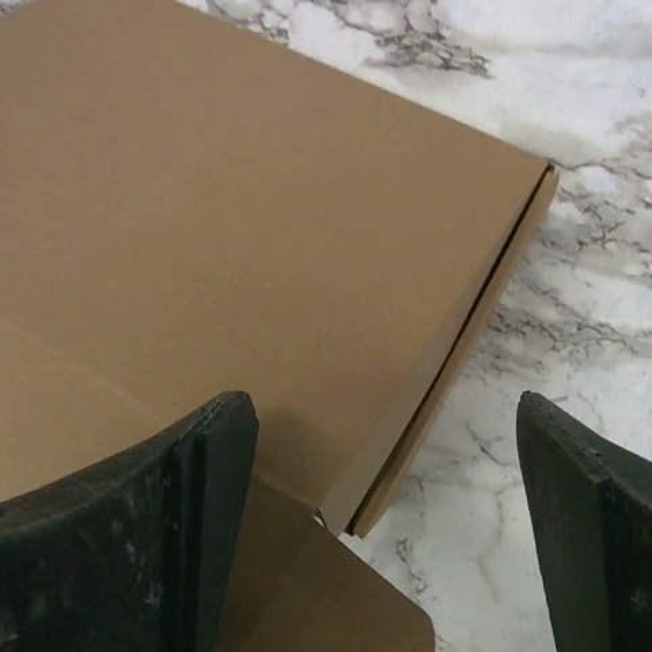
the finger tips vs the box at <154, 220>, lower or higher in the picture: lower
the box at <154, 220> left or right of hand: left
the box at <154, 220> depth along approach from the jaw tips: 8 cm
